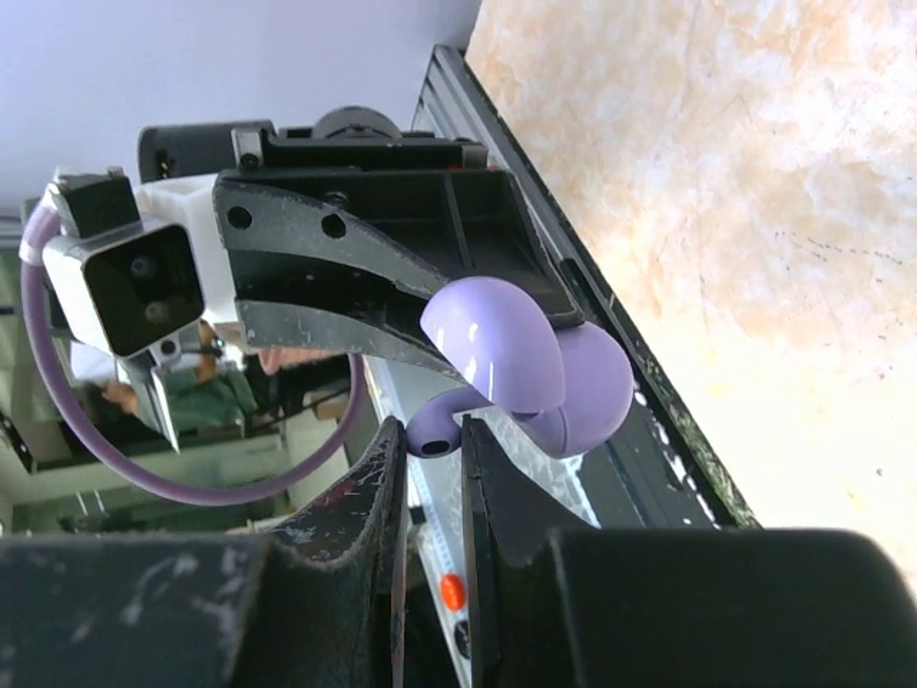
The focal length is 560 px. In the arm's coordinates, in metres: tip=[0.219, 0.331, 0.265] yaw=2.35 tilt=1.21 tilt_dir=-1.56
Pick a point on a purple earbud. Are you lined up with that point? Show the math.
Purple earbud: pixel (591, 366)
Where the gripper would land if lowered vertically: (915, 352)
Error right in the picture ≈ 0.027 m (as if seen from straight overhead; perspective puts the point's pixel left of the landing spot)
Error up in the picture ≈ 0.019 m (as if seen from straight overhead; perspective puts the point's pixel below the landing spot)
Picture right, in the arm's axes = (cos(yaw), sin(yaw)) = (cos(2.35), sin(2.35)) = (-0.703, 0.711)
Picture up, in the arm's axes = (-sin(yaw), cos(yaw)) = (-0.711, -0.703)
Move = error right × picture right + error up × picture up = 0.027 × (-0.703, 0.711) + 0.019 × (-0.711, -0.703) = (-0.032, 0.006) m
Goal = tip + move = (0.219, 0.331) + (-0.032, 0.006) = (0.187, 0.337) m
Length of the move = √((-0.032)² + 0.006²) = 0.033 m
Lined up (within 0.02 m)? 0.033 ≥ 0.02, so no
